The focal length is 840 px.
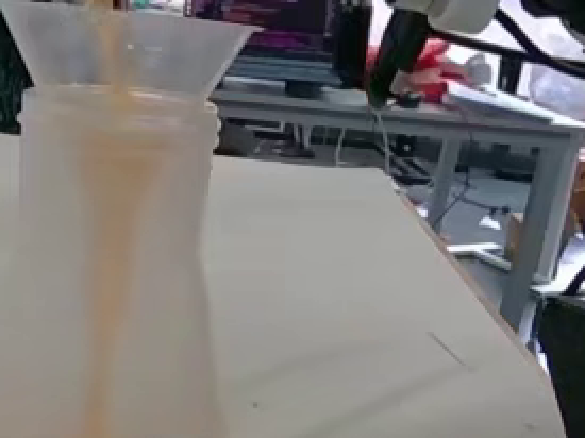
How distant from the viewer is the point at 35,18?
0.502 feet

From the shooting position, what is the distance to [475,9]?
0.24 meters

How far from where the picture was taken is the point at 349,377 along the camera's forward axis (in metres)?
0.36

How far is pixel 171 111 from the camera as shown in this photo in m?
0.16

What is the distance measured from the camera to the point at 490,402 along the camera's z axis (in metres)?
0.36

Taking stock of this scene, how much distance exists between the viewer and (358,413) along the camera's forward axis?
330 millimetres

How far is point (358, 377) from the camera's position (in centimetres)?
36.2

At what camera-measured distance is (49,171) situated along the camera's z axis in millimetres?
161

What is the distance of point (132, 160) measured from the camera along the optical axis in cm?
16.1
